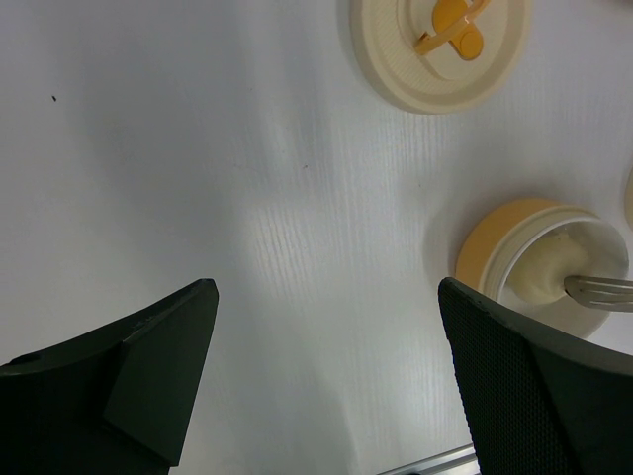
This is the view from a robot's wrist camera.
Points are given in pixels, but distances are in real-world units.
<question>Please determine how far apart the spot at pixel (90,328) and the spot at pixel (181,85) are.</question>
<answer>173 millimeters</answer>
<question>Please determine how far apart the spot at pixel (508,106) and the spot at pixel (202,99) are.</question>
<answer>214 millimeters</answer>
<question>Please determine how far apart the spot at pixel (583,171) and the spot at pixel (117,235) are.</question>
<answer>354 millimeters</answer>
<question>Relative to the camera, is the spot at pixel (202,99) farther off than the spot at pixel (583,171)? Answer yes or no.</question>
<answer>No</answer>
